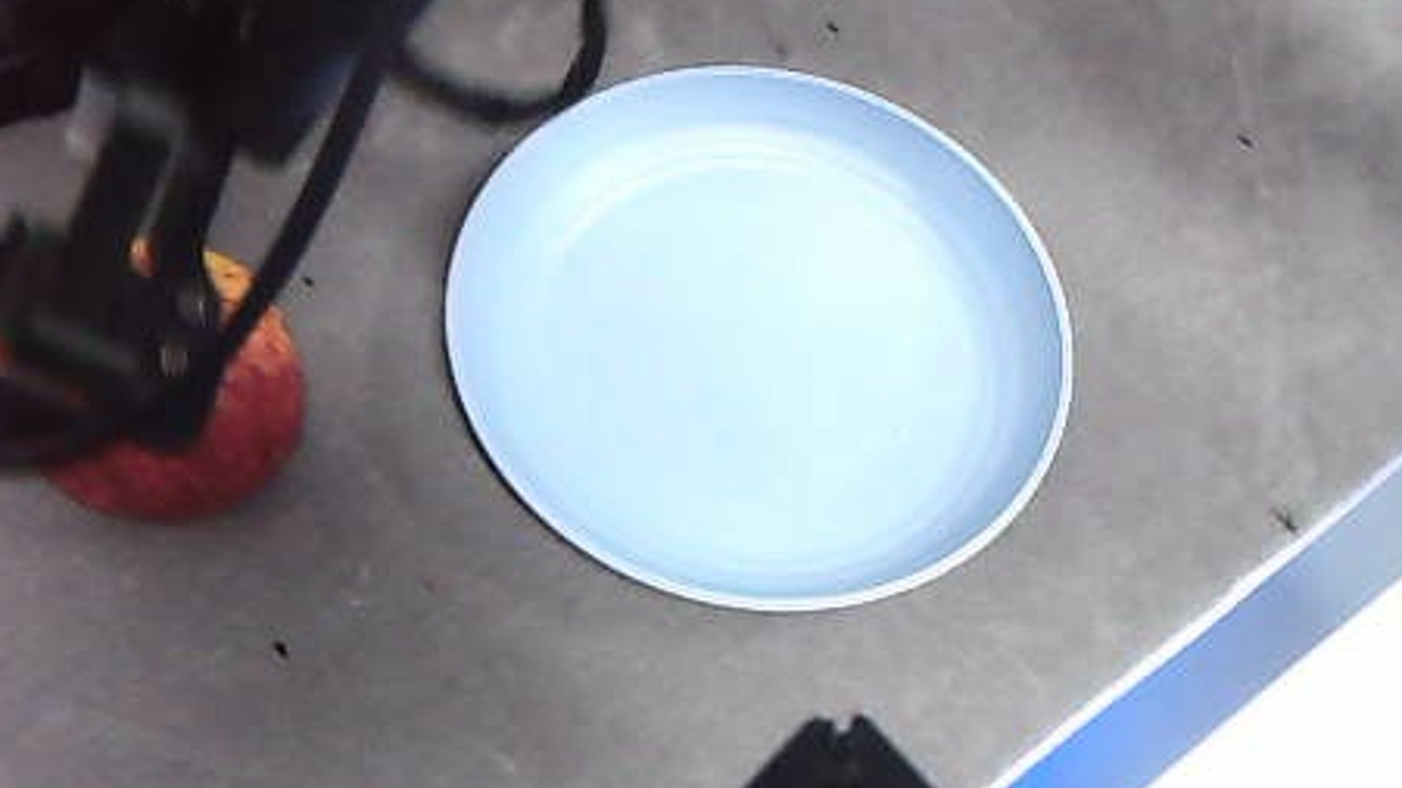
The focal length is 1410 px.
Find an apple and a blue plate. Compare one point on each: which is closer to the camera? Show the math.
Apple: at (247, 443), depth ≈ 38.3 cm
Blue plate: at (761, 322), depth ≈ 46.5 cm
Depths: 38.3 < 46.5
Answer: apple
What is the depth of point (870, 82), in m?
0.521
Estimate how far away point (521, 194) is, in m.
0.455
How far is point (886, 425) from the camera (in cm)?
45.6
